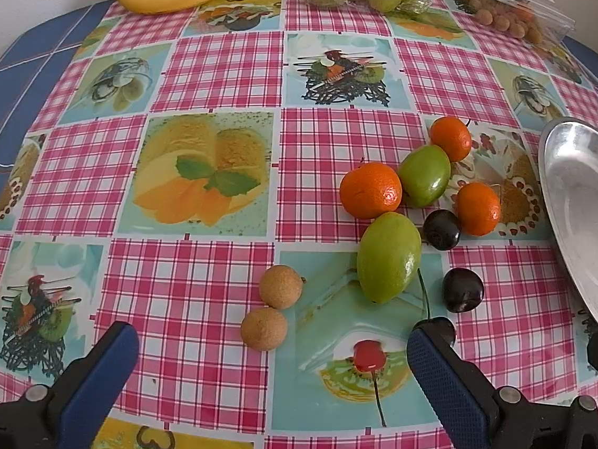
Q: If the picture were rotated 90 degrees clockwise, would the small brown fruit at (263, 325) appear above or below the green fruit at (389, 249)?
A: Above
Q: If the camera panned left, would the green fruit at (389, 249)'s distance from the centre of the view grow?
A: Yes
